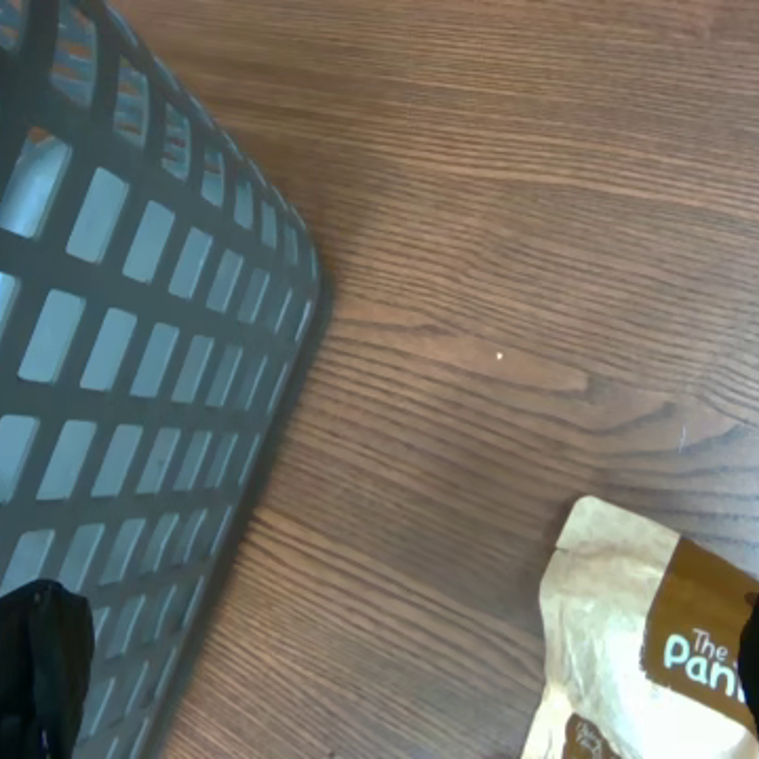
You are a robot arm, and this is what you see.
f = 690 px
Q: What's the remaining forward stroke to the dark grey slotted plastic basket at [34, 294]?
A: 9.7 centimeters.
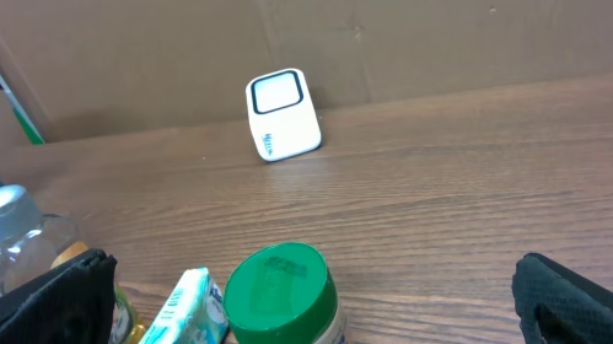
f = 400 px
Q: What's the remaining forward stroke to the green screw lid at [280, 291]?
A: 9.8 centimeters.
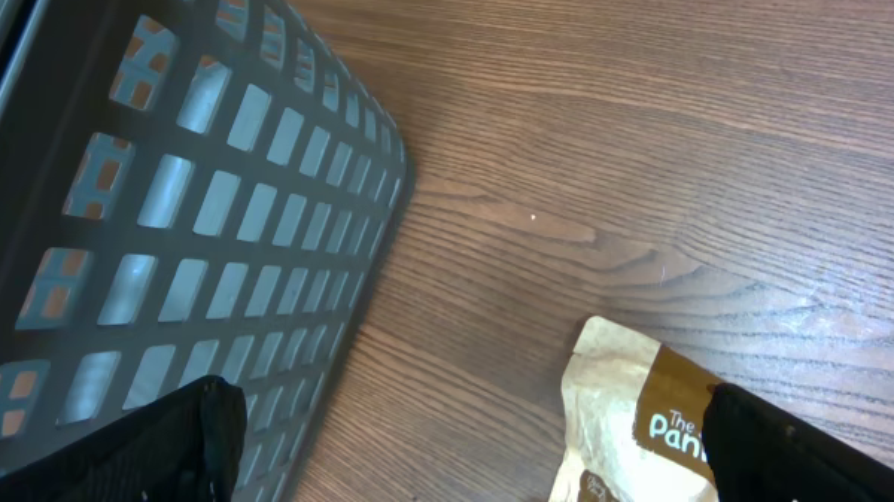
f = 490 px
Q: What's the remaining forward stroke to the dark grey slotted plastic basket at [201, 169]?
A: 9.6 centimeters.
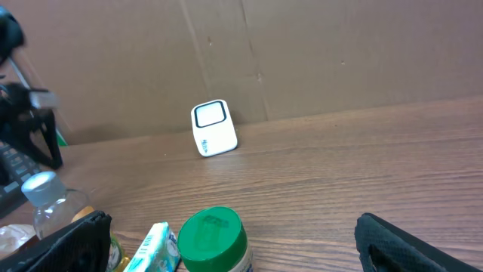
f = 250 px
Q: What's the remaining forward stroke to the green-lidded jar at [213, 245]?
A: 8.7 centimeters.
